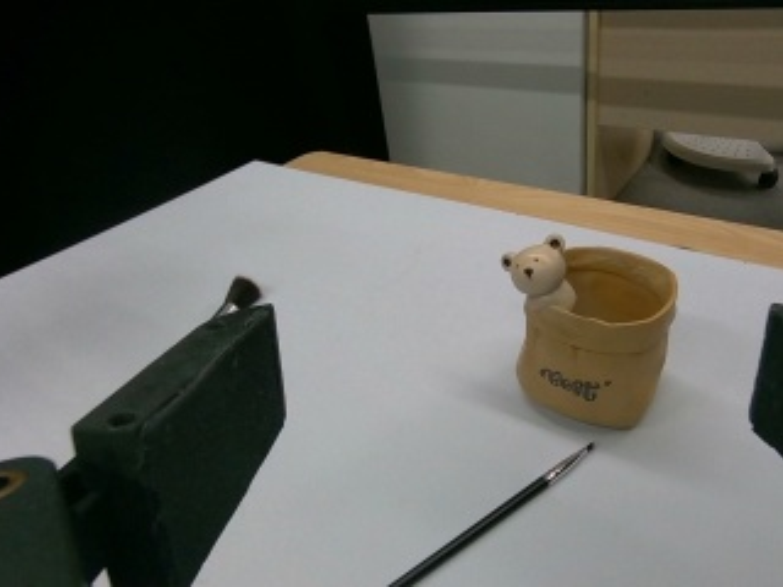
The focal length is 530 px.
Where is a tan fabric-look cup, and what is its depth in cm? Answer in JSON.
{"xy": [590, 363], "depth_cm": 26.5}
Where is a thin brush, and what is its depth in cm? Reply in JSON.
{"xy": [243, 292], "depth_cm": 42.4}
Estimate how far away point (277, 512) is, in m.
0.272
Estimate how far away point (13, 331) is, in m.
0.436
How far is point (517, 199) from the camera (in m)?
0.576
